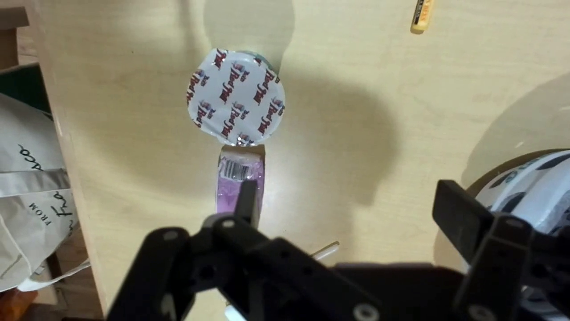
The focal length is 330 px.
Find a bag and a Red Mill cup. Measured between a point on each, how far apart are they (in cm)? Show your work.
Bag: pixel (38, 212), depth ≈ 50.0 cm
Red Mill cup: pixel (234, 92), depth ≈ 31.7 cm
Difference in the image plane ≈ 36.0 cm
Depth difference = 50.0 - 31.7 = 18.3 cm
Total distance = √(difference in the image plane² + depth difference²) = √(36.0² + 18.3²) = 40.4 cm
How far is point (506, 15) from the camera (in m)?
0.358
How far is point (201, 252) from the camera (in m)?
0.110
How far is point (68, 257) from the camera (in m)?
1.618
